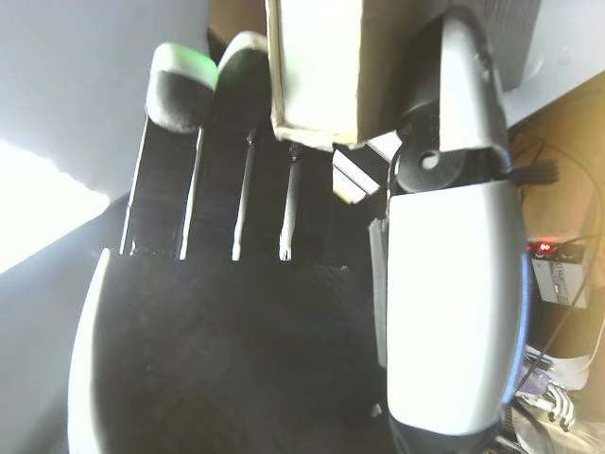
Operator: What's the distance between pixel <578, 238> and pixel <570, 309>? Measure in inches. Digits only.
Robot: 8.5
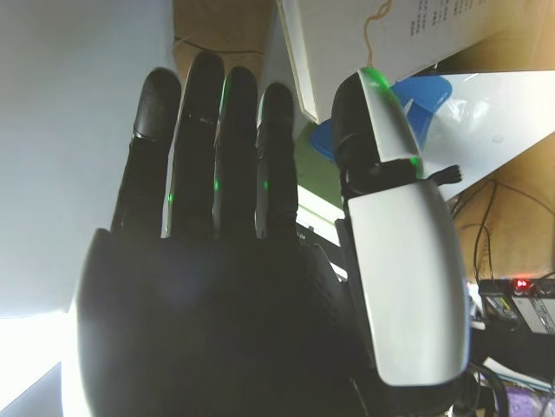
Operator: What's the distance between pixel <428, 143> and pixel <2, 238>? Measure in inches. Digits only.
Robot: 22.4
